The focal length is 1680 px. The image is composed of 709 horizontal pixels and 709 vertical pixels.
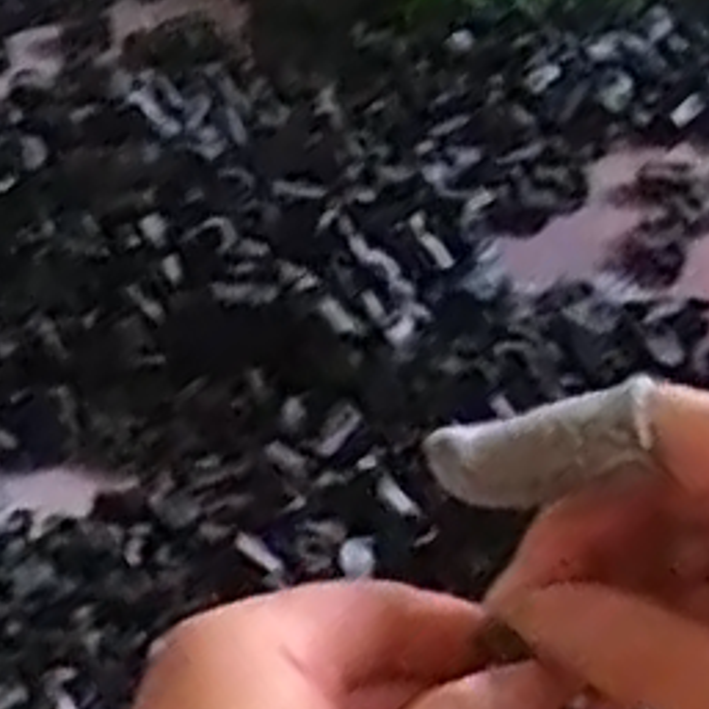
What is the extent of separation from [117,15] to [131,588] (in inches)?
10.20

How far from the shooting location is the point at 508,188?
0.563m

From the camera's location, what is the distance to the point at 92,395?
0.474 metres

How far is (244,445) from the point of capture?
0.464m

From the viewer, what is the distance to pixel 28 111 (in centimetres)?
51.5

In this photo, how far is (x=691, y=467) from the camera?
0.339 m

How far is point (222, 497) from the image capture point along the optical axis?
0.449 meters

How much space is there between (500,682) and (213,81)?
0.900ft

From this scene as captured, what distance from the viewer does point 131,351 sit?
480 millimetres

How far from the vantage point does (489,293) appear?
1.679ft

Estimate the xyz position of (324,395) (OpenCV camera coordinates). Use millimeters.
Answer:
(-9, 12, 471)

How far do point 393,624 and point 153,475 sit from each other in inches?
4.86

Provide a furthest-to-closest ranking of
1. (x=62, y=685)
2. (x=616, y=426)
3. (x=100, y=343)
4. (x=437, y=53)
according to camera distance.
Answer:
(x=437, y=53)
(x=100, y=343)
(x=62, y=685)
(x=616, y=426)

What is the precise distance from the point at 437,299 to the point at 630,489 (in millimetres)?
178

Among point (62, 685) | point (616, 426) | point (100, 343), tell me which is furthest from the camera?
point (100, 343)

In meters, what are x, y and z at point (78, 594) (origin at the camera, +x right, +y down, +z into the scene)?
(-0.069, 0.060, 0.423)

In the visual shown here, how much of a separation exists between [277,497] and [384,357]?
6.2 cm

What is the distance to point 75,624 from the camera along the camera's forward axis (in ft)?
1.368

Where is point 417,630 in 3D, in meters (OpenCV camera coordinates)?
(0.013, 0.059, 0.364)

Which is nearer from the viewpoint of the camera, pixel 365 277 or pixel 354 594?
pixel 354 594

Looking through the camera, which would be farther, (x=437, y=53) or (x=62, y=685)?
(x=437, y=53)

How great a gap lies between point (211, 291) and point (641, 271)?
15.0 cm

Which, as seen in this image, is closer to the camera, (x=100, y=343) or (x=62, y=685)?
(x=62, y=685)
